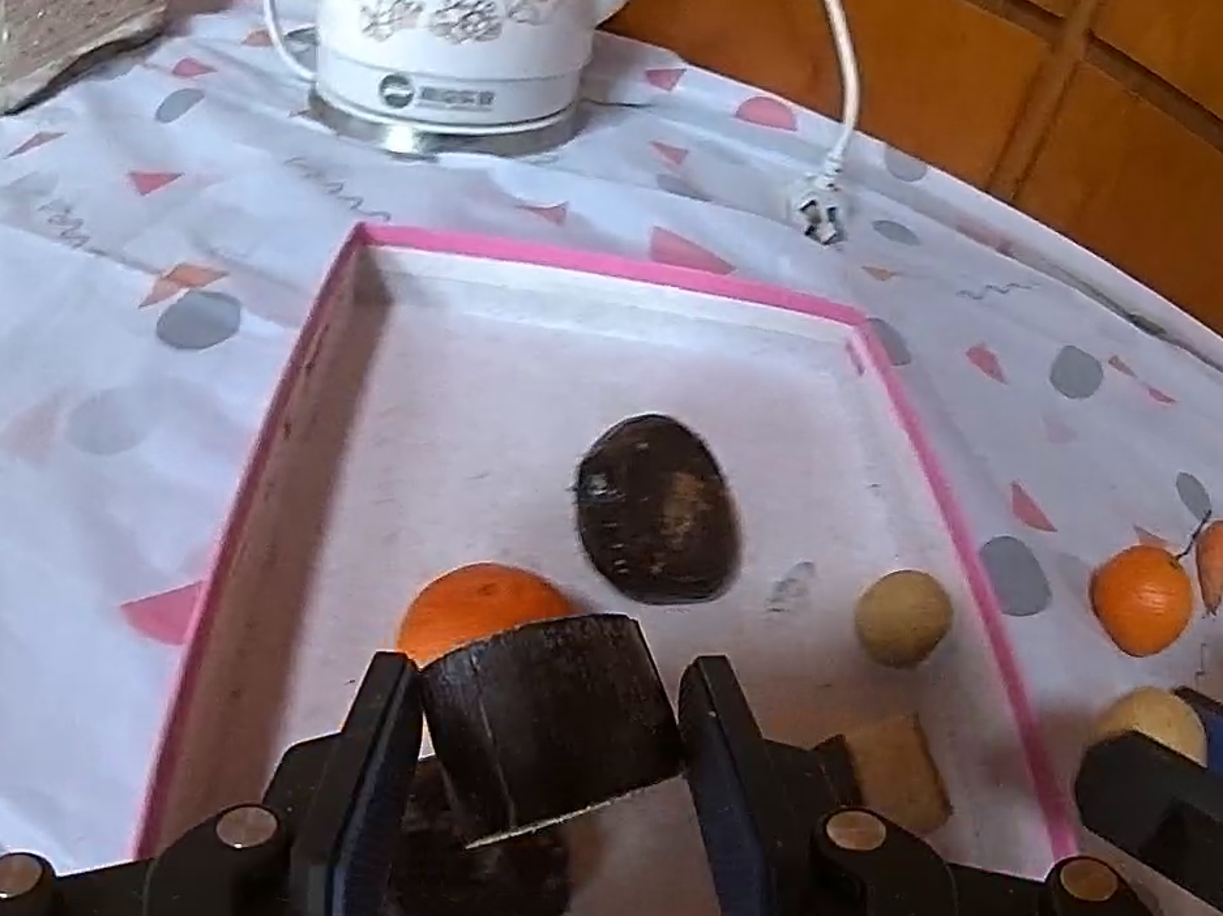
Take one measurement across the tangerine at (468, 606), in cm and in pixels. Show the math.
Real size ≈ 3.1 cm
Edges: (398, 631), (545, 580)
Size in pixels = √((545 − 398)² + (631 − 580)²) = 156 px
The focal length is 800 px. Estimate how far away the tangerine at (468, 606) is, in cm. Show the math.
Distance from the camera = focal length × real size / size in pixels = 800 × 3.1 / 156 = 15.9 cm
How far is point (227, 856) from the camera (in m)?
0.071
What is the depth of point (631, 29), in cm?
47.6
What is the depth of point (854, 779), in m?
0.146
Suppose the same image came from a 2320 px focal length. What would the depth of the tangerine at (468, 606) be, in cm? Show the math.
Distance from the camera = focal length × real size / size in pixels = 2320 × 3.1 / 156 = 46.1 cm
